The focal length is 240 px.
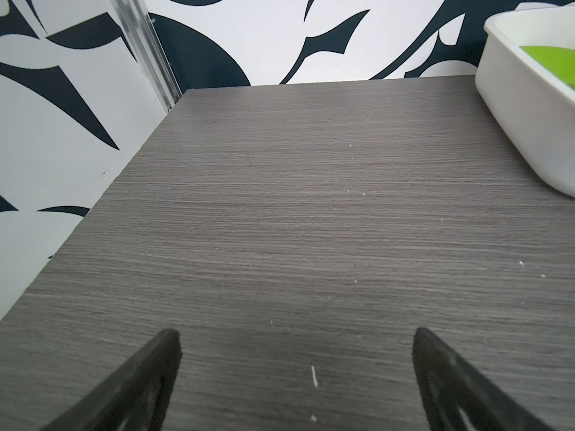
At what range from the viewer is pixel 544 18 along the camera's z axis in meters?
0.258

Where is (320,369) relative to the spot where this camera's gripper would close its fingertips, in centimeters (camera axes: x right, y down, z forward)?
(1.8, 3.6, 4.6)

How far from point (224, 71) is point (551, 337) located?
48.8 cm

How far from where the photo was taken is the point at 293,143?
11.26 inches

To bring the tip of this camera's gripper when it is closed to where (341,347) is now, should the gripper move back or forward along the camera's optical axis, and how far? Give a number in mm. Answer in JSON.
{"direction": "forward", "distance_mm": 52}

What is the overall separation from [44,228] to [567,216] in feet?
1.680

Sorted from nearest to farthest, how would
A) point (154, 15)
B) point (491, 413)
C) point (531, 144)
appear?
point (491, 413)
point (531, 144)
point (154, 15)

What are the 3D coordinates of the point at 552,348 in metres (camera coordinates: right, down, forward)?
(0.150, 0.071, 0.136)

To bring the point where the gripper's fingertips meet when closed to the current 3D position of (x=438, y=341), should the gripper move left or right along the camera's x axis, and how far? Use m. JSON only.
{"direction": "right", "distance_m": 0.051}

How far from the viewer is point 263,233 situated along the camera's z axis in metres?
0.209

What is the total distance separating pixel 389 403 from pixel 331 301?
58 mm

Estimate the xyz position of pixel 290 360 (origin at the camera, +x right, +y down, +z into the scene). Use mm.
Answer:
(2, 81, 147)

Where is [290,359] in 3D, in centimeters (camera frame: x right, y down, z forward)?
(0.2, 8.1, 14.7)

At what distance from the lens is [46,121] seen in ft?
0.916

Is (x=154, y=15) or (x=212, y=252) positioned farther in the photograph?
(x=154, y=15)

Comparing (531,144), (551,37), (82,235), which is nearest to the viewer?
(531,144)

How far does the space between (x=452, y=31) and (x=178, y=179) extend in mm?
427

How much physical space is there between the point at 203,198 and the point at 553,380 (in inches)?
10.80

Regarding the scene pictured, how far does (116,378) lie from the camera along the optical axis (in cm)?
6.9

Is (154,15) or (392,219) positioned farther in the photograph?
(154,15)

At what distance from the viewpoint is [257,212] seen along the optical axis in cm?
22.5

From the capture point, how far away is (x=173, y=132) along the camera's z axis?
1.104ft

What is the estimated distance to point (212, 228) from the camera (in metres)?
0.220

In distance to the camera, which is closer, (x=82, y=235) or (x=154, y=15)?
(x=82, y=235)

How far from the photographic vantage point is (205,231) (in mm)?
219

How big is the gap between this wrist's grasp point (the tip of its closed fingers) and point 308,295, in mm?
75

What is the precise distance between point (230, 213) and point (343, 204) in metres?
0.106
